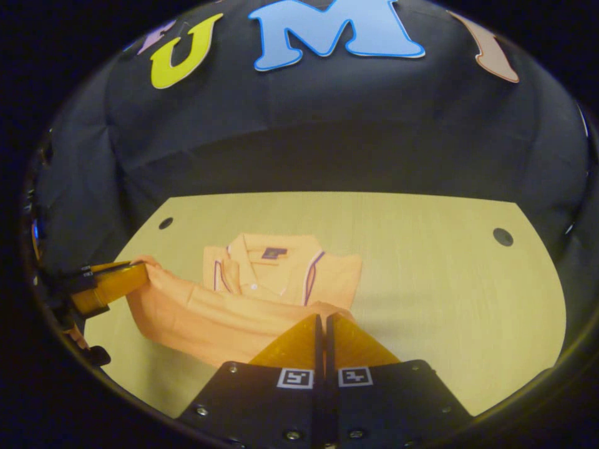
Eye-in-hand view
what is distance of the table located at [452, 280] to the camera
A rough figure will do. Answer: 23 cm
what is distance of the spot at [281, 196] to the camera
A rough figure will do. Answer: 51 cm
what is distance of the collar located at [272, 265] to the camera
A rough figure will do. Answer: 32 cm
